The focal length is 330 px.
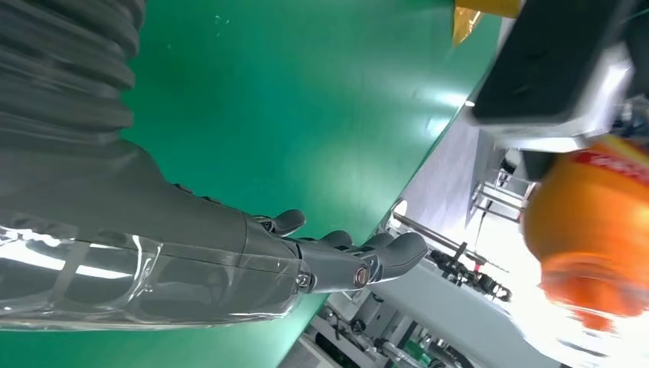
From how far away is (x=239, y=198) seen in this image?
42.5 cm

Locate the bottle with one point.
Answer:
(592, 238)

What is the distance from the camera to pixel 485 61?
936 millimetres
